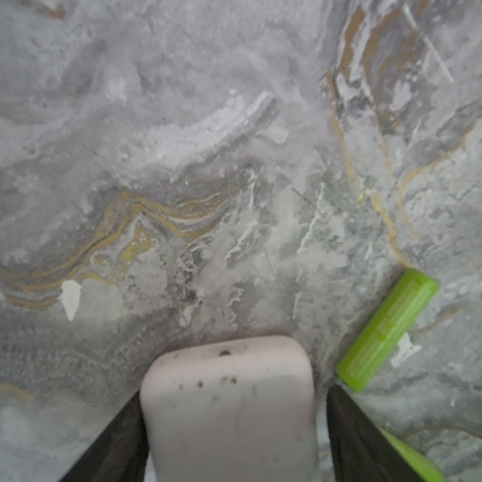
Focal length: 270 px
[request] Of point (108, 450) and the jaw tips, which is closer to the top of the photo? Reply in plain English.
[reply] The jaw tips are closer to the top edge than point (108, 450).
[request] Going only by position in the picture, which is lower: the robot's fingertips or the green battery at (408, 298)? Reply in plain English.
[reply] The robot's fingertips are lower in the picture.
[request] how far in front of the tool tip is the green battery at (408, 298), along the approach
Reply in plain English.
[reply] Along the tool axis, the green battery at (408, 298) sits beyond the tool tip by 10 mm.
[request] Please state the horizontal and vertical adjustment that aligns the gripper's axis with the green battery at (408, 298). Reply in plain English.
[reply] To line the gripper up with the green battery at (408, 298), it should move 57 mm right and 34 mm up.
